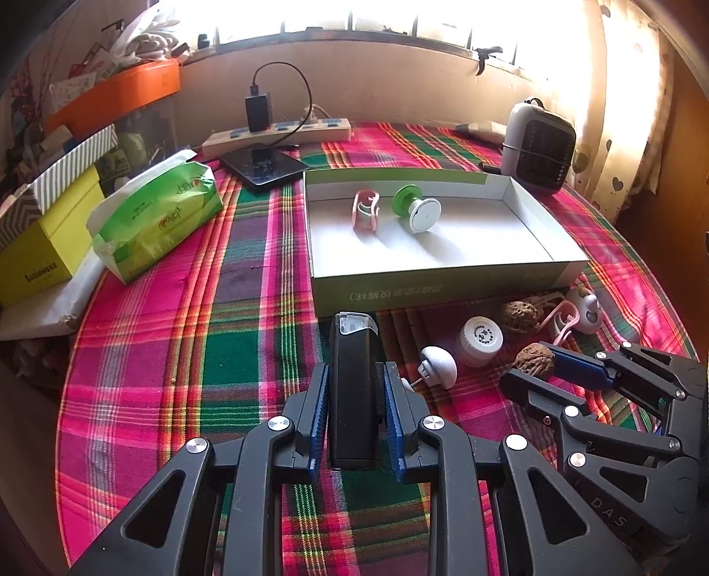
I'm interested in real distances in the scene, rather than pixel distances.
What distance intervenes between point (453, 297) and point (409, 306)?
0.101 feet

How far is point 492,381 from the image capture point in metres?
0.148

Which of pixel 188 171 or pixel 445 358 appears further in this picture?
pixel 188 171

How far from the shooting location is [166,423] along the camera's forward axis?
0.122m

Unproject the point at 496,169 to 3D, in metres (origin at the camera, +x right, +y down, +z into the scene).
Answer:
(0.222, -0.207, 0.350)

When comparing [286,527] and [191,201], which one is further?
[191,201]

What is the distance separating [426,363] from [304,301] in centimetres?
9.1

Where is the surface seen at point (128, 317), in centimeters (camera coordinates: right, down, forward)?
(-18.3, 1.3, 16.5)

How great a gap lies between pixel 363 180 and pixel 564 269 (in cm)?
20.3

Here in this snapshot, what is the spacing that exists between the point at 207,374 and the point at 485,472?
6.03 inches

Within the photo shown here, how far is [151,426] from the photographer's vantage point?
0.119 m

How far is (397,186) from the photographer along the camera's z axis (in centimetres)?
25.9

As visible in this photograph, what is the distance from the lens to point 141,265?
18.6cm

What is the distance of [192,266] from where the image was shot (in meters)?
0.202

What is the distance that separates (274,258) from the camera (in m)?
0.208

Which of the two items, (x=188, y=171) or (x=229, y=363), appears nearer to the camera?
(x=229, y=363)

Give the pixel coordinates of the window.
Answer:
[377,17]

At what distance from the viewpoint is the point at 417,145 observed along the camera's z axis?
0.404 meters
